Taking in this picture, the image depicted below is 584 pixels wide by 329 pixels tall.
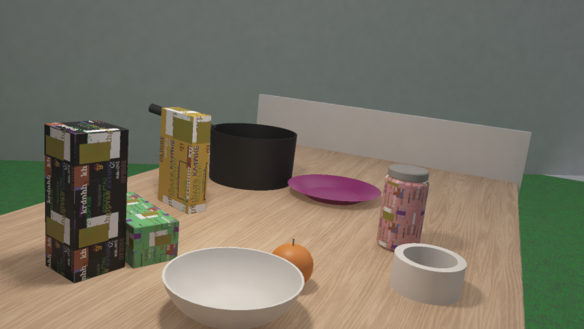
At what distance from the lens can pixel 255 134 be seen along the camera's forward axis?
1319 millimetres

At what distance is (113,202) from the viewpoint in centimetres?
68.8

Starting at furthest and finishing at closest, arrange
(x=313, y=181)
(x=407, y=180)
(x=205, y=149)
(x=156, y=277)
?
(x=313, y=181) → (x=205, y=149) → (x=407, y=180) → (x=156, y=277)

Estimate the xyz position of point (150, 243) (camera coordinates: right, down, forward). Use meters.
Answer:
(-0.197, 0.110, 0.734)

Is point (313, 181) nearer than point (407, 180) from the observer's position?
No

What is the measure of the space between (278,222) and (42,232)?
39.3 centimetres

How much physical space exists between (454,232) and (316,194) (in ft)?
1.000

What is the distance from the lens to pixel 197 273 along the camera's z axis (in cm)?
67.5

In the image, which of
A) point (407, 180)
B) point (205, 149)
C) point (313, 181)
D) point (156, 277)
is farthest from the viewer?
point (313, 181)

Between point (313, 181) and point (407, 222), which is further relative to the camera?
point (313, 181)

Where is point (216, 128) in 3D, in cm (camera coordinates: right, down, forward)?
(-17.8, -8.4, 125.0)

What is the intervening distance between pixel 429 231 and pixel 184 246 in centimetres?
46.7

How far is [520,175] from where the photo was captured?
1472 mm

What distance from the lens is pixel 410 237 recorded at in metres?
0.868

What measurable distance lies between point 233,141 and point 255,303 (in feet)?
1.743

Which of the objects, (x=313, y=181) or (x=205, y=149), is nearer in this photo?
(x=205, y=149)

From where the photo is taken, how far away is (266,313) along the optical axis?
0.561 meters

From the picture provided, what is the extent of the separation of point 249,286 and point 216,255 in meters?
0.060

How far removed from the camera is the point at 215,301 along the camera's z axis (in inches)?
25.67

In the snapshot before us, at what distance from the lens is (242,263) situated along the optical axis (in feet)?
2.298

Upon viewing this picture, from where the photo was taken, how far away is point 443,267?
77.5 cm

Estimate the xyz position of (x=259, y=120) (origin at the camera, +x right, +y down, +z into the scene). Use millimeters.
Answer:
(-107, -146, 1746)

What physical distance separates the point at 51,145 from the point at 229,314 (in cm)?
31.7
